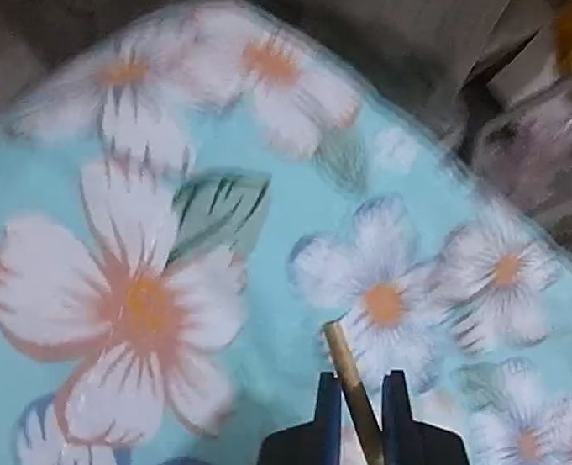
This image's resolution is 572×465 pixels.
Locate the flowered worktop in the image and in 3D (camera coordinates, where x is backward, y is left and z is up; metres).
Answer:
[34,240], at (-0.110, 0.058, -0.001)

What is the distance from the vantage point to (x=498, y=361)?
0.638 feet

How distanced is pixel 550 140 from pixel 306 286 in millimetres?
1496

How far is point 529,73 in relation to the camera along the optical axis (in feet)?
4.696

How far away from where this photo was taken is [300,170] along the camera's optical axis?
6.49 inches

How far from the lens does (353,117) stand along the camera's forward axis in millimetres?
186

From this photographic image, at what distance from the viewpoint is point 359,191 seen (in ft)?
0.578

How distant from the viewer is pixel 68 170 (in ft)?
0.404

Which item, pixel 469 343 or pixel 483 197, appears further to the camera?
pixel 483 197

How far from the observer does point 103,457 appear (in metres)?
0.098

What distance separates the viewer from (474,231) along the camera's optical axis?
202 mm

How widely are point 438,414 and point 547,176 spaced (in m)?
1.466

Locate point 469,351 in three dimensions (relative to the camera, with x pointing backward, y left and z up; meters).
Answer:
(-0.187, -0.070, -0.046)

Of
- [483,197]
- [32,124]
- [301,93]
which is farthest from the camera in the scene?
[483,197]

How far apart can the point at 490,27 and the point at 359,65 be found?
0.505 metres

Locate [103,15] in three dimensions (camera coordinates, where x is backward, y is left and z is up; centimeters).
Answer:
(-77.0, 31.0, 35.9)

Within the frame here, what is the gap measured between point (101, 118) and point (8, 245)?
0.154 ft

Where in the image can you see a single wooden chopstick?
(362, 431)

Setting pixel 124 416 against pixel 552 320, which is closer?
pixel 124 416
